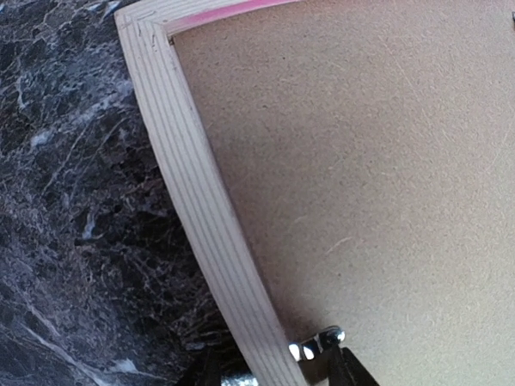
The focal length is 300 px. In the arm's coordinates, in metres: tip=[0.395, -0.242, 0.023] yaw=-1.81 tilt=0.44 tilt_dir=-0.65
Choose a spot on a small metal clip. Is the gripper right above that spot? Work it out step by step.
Small metal clip: at (329, 339)
Going straight down, the gripper lands at: (274, 363)
Error right in the picture ≈ 0.020 m
Error up in the picture ≈ 0.007 m
Picture right, in the arm's axes = (cos(yaw), sin(yaw)) = (cos(-1.81), sin(-1.81)) = (-0.237, -0.972)
Picture up, in the arm's axes = (-sin(yaw), cos(yaw)) = (0.972, -0.237)
Move = error right × picture right + error up × picture up = 0.020 × (-0.237, -0.972) + 0.007 × (0.972, -0.237) = (0.002, -0.021) m
Target = tip + move = (0.395, -0.242) + (0.002, -0.021) = (0.397, -0.263) m
Length of the move = √(0.002² + (-0.021)²) = 0.021 m
Lined up (within 0.02 m)? 0.021 ≥ 0.02, so no
